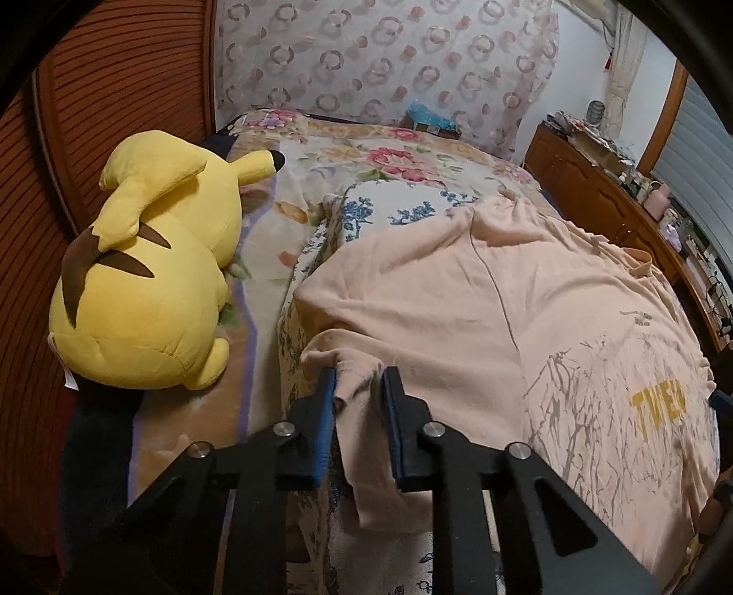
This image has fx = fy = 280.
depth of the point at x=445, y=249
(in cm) 18.5 cm
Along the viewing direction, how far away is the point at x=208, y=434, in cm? 29.5 cm
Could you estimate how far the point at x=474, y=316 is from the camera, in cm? 15.2 cm
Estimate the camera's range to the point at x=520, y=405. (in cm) 12.2 cm
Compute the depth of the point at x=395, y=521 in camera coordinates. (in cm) 8.7 cm
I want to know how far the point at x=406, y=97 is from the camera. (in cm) 141.5 cm
